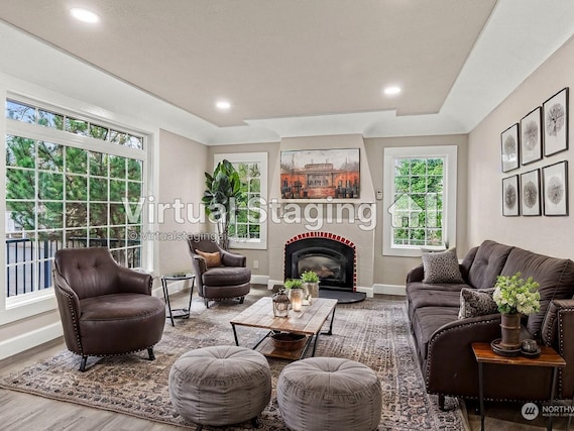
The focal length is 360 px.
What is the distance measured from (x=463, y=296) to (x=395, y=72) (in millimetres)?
2217

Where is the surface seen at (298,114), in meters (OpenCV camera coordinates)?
(0.15, -1.41, 5.10)

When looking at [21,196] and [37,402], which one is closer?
[37,402]

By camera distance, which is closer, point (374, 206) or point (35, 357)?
point (35, 357)

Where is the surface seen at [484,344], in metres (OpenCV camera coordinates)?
(1.19, 0.78, 2.21)

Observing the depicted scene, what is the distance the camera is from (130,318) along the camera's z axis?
293cm

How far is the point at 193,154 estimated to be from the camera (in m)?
6.21

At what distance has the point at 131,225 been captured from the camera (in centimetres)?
496

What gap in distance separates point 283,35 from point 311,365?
2.36 meters

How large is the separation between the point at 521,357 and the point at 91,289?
3429 mm

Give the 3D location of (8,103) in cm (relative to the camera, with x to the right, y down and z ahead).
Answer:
(-257, -103, 331)

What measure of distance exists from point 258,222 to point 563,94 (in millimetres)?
4664

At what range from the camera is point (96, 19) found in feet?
8.29

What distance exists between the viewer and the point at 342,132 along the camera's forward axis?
573 centimetres

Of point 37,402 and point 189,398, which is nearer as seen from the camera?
point 189,398

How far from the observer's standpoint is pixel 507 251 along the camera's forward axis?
3313 millimetres

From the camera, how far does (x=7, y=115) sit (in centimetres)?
328

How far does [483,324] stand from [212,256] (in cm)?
384

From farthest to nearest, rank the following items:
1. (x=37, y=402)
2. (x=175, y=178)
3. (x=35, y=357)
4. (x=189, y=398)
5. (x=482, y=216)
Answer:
(x=175, y=178)
(x=482, y=216)
(x=35, y=357)
(x=37, y=402)
(x=189, y=398)

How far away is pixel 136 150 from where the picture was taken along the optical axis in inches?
197

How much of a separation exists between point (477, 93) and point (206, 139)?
4.31 m

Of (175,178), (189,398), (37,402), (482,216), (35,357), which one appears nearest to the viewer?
(189,398)

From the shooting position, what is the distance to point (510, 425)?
221 centimetres
